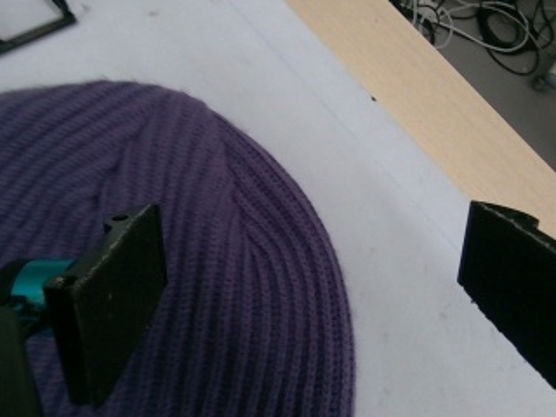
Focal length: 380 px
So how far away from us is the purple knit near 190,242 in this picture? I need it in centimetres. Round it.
approximately 13 centimetres
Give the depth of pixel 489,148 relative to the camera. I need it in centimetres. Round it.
approximately 22 centimetres
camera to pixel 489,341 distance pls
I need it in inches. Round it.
approximately 7 inches
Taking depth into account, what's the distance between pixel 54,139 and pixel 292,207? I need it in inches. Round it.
approximately 3 inches
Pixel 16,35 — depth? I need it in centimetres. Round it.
approximately 17 centimetres
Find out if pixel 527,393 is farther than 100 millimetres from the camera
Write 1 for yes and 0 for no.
1
